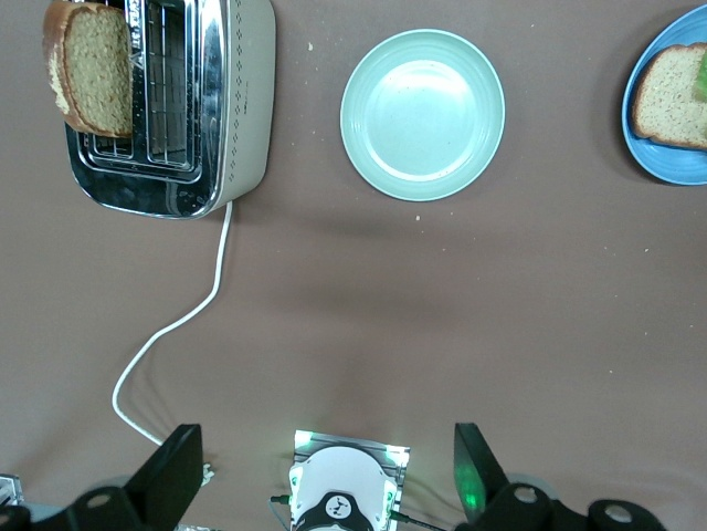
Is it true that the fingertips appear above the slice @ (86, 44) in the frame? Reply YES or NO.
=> NO.
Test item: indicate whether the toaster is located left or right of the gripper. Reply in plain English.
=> Left.
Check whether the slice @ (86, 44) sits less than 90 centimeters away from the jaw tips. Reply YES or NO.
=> YES.
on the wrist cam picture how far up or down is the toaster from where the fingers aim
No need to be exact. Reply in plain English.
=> 23 centimeters up in the tool frame.
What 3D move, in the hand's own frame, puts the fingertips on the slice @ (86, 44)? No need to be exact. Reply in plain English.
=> Move 21 centimeters left, 23 centimeters up and 20 centimeters forward.
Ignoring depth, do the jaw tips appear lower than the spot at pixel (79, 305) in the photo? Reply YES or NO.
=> YES.
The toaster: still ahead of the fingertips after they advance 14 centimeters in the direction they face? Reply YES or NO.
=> YES.
